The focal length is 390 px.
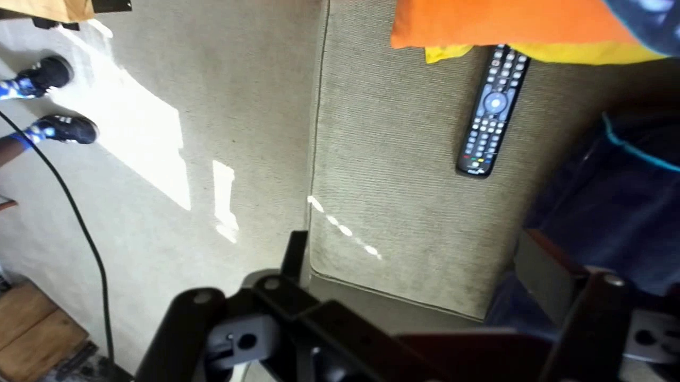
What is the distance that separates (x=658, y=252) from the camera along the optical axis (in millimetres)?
395

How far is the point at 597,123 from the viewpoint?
0.438 metres

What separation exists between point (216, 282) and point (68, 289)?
116.1cm

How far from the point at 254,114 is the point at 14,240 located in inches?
74.38

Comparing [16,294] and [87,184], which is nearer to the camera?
[87,184]

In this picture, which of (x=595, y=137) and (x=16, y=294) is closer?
(x=595, y=137)

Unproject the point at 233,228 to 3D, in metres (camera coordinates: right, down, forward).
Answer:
(-0.408, 0.131, 1.450)

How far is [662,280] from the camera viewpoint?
0.405 meters

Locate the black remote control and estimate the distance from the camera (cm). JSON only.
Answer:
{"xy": [491, 114], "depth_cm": 49.8}

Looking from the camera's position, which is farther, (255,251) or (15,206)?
(15,206)

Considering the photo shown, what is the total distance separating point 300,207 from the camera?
1278mm

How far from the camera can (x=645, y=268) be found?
40.6cm

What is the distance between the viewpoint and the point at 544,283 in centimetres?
14.0

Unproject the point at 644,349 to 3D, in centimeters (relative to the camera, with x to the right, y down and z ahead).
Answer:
(8.7, 4.5, 11.2)

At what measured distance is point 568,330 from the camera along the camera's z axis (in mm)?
88

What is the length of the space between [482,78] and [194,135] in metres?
1.021

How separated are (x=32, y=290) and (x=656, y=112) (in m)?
2.946

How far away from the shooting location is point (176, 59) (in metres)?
1.143
